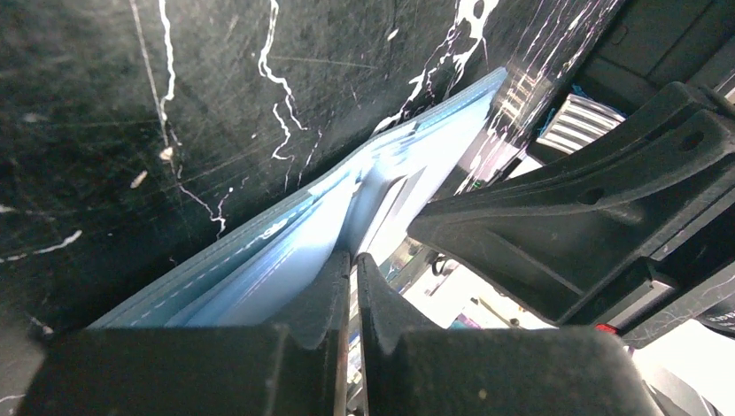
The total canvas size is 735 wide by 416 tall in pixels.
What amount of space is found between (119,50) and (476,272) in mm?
172

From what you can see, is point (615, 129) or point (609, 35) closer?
point (615, 129)

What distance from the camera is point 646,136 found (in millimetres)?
144

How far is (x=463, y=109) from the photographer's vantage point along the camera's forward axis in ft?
0.458

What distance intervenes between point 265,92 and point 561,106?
0.426 metres

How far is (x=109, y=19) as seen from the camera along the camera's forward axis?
3.9 centimetres

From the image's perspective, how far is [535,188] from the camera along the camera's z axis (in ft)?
0.534

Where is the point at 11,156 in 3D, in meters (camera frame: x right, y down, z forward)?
(-0.038, -0.006, 0.040)

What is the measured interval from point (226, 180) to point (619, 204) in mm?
134

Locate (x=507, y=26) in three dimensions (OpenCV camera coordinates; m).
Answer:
(0.052, -0.067, 0.142)

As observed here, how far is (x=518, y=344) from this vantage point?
33mm

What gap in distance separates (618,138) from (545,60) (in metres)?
0.111

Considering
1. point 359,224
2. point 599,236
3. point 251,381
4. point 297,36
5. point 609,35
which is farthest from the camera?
point 609,35

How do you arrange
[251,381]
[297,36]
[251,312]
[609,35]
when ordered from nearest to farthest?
[251,381]
[297,36]
[251,312]
[609,35]

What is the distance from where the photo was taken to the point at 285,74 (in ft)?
0.216

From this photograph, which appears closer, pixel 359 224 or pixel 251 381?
pixel 251 381

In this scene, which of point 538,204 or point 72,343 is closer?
point 72,343

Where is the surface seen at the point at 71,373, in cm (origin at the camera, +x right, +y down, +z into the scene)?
(-2.4, 1.4, 3.0)

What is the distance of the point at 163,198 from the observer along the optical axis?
0.062 m

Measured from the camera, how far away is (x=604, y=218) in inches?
5.95

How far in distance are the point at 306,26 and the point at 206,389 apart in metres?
0.055

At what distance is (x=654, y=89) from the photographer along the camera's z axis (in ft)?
1.252
